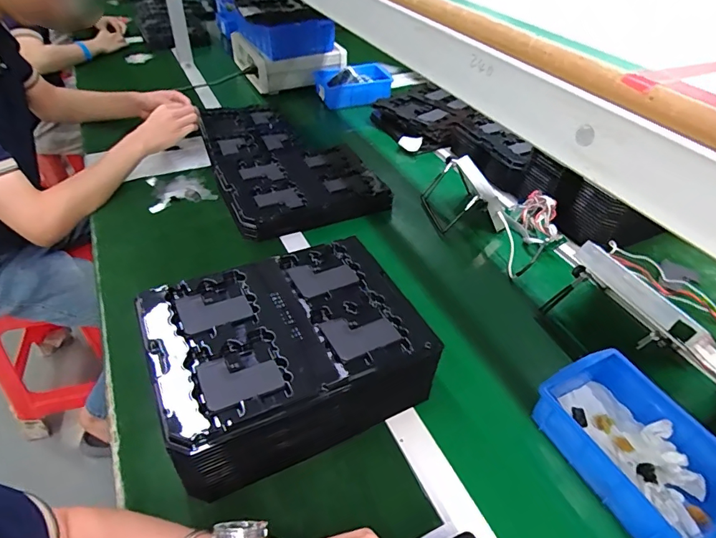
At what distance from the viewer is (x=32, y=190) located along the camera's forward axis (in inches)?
29.75

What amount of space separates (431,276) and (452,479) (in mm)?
346

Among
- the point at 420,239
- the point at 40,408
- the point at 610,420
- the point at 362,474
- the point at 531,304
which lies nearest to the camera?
the point at 362,474

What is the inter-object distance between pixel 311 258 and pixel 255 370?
0.603 feet

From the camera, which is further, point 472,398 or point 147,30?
point 147,30

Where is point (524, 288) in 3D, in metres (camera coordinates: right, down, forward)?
(0.281, 0.033, 0.756)

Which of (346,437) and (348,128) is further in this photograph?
(348,128)

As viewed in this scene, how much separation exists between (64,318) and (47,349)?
1.957ft

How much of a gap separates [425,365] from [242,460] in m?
0.218

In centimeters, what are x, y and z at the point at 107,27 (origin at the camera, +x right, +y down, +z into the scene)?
(-80.7, -77.8, 144.1)

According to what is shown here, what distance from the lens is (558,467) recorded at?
547 mm

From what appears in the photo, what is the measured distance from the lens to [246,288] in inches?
21.03

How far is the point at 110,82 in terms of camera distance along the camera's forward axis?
4.587 ft

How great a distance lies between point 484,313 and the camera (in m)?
0.735

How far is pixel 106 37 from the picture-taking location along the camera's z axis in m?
1.384

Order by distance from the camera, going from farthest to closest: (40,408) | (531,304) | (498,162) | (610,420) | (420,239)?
1. (40,408)
2. (498,162)
3. (420,239)
4. (531,304)
5. (610,420)

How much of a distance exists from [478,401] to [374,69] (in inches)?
41.64

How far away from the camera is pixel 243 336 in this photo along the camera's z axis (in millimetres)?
488

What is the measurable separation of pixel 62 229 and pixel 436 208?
716mm

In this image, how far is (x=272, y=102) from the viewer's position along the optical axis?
127.0 centimetres

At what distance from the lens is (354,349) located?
488 millimetres

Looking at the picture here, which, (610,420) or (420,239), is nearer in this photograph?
(610,420)

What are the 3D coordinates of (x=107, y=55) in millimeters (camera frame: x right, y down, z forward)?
(-792, -675, 1415)
